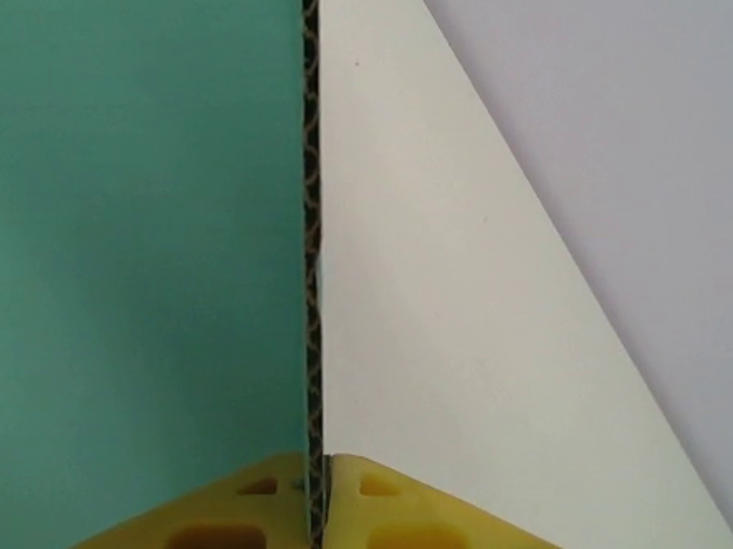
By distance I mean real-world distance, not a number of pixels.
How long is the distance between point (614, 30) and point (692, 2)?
1.74 inches

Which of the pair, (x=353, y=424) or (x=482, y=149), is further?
(x=482, y=149)

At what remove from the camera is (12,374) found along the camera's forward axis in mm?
108

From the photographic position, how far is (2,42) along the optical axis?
0.093 m

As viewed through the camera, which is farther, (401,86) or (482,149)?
(482,149)

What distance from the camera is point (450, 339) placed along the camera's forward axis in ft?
1.190

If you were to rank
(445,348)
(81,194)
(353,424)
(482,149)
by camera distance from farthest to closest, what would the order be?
(482,149)
(445,348)
(353,424)
(81,194)

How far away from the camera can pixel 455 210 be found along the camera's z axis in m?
0.401

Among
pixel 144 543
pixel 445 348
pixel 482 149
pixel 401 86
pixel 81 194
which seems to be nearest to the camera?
pixel 144 543

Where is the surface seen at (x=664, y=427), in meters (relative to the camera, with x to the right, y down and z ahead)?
(0.236, 0.121, 0.534)

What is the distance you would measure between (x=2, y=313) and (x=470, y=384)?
29.0 cm

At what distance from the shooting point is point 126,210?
0.321ft

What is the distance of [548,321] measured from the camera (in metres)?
0.447

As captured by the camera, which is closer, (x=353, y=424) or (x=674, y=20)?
(x=353, y=424)

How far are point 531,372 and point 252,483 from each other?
0.353 m

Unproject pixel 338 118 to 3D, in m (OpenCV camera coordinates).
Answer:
(-0.015, -0.084, 0.343)

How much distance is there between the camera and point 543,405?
16.23 inches

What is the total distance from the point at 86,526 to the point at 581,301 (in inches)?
16.95

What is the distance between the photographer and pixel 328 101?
0.341 meters

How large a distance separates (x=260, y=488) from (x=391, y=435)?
9.21 inches

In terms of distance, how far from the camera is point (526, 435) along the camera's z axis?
39.1cm

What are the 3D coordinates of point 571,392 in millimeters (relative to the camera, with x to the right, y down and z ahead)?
(136, 78, 442)

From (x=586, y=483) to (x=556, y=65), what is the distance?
0.273 metres
